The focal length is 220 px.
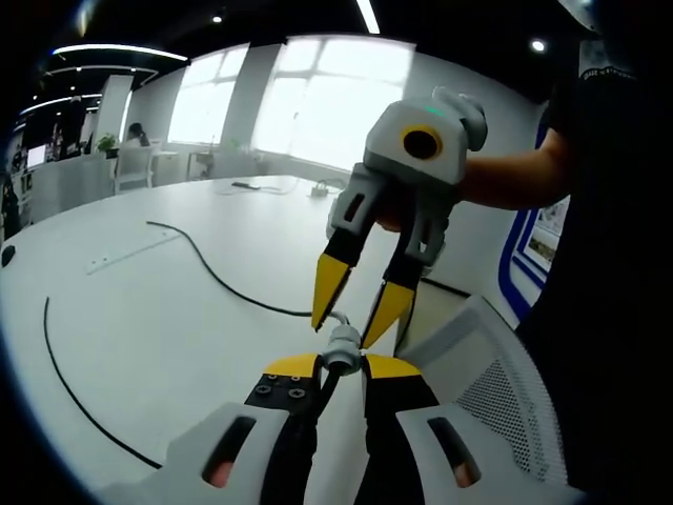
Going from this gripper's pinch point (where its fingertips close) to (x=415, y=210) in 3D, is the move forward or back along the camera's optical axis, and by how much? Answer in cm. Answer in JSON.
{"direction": "forward", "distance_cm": 4.6}

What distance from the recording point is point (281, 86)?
7.655 ft

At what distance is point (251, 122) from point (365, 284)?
10.108 feet

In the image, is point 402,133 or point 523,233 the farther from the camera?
point 523,233

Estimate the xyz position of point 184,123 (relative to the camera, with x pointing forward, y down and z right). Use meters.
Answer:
(2.970, -2.545, -3.033)

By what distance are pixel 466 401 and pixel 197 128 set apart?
4560mm

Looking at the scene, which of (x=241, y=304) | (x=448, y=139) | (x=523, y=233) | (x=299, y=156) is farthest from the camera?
(x=299, y=156)

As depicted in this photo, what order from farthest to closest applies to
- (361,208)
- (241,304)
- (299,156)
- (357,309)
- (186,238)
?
(299,156)
(186,238)
(357,309)
(241,304)
(361,208)

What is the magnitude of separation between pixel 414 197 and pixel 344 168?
2.450m

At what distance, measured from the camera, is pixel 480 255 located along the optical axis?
2045 millimetres

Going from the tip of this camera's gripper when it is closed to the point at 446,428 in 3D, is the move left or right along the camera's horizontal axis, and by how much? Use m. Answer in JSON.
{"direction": "right", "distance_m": 0.029}

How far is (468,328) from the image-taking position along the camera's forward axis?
0.252 metres

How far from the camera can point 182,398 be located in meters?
0.165

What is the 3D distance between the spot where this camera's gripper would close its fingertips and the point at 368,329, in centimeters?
2.7

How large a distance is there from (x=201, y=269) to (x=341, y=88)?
2.665 meters

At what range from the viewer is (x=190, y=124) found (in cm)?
293.6

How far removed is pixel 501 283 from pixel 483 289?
42.5 centimetres

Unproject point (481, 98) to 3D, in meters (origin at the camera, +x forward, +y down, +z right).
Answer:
(1.588, -1.682, 1.518)

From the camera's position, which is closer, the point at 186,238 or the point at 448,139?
the point at 448,139

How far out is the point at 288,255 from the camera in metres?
0.562

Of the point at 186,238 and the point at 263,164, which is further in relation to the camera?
the point at 263,164

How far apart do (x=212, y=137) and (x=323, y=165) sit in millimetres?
2139

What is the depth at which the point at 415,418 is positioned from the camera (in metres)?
0.053

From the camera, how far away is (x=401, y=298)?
14.0 cm

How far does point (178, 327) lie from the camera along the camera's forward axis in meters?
0.251

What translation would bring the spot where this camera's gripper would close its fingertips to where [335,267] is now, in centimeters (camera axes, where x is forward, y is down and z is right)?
(3.0, -5.0, -0.6)

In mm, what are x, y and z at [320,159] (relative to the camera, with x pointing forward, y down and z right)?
(2492, -1138, -241)
